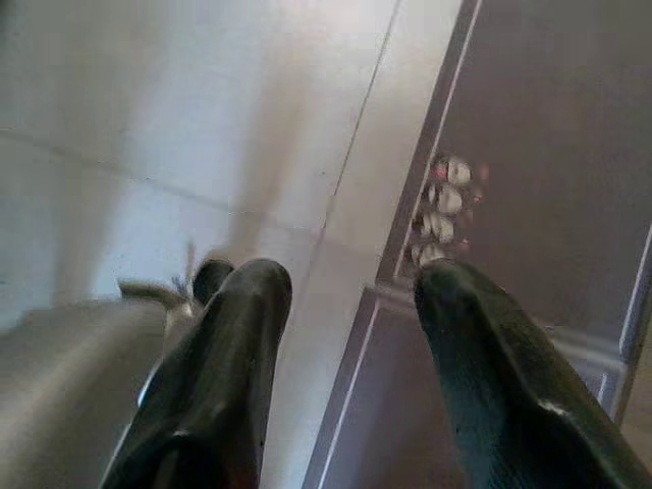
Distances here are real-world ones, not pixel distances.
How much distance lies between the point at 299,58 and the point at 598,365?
71.8 centimetres

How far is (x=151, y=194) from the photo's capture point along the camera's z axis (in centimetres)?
64.6

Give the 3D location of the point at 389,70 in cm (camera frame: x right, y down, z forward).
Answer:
(10.4, -28.1, 68.0)

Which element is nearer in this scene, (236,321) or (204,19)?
(236,321)

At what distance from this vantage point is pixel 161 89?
2.134ft

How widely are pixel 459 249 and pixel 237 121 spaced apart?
0.415m

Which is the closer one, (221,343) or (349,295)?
(221,343)

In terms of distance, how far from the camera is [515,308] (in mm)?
74

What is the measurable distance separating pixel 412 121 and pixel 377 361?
398 millimetres

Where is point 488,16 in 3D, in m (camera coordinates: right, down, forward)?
(0.274, -0.380, 0.696)

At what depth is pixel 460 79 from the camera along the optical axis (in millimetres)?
690

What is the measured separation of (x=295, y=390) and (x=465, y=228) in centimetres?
38.4

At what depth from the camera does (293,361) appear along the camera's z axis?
2.193ft

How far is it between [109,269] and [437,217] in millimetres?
529

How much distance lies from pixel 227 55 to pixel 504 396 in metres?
0.704

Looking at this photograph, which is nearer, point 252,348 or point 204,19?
point 252,348

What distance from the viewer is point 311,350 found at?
0.670 m

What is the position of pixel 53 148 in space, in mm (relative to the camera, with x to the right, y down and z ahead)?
(-425, -144, 639)

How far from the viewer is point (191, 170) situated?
65.2 cm

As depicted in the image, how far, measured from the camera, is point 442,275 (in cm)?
9.1

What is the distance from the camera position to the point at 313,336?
26.36 inches
